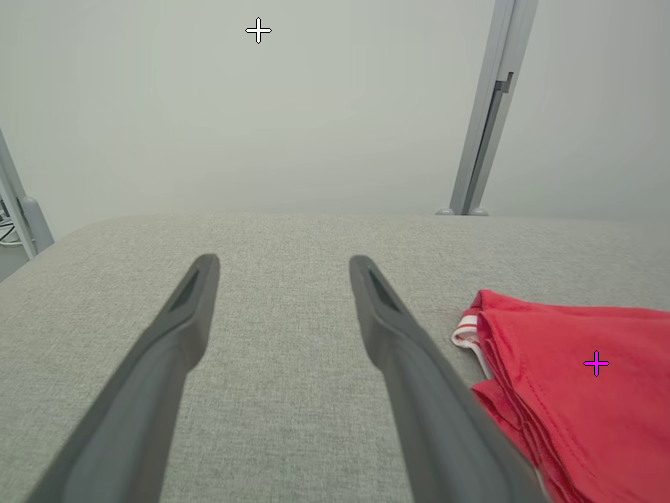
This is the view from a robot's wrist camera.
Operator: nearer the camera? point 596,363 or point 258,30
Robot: Going with point 596,363.
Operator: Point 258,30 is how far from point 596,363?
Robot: About 25.4 inches, straight-line.
